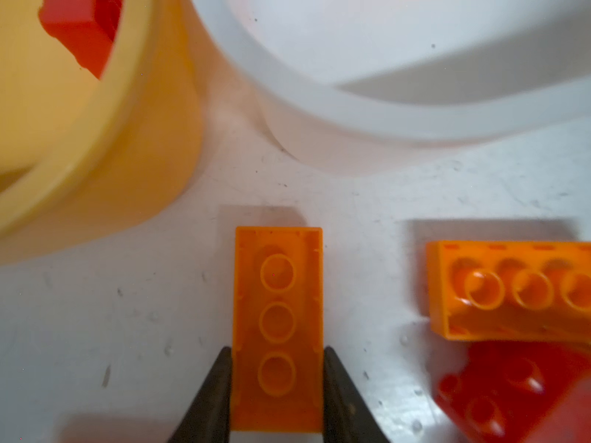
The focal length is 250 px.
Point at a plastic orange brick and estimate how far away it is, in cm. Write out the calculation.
Position in the image: (278, 348)
Edges: (233, 328), (322, 330)
Apparent span = sqrt((322 - 233)^2 + (330 - 328)^2) = 89 px
Physical span ≈ 2.9 cm
Depth = focal length * physical span / apparent span = 250 * 2.9 / 89 = 8.1 cm
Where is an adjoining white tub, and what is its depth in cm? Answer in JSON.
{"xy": [414, 109], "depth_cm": 4.3}
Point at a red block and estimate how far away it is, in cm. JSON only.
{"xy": [532, 392], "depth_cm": 7.1}
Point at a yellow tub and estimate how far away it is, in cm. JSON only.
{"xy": [42, 182], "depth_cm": 4.5}
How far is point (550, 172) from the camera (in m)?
0.104
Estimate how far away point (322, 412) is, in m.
0.078
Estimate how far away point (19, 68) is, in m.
0.124
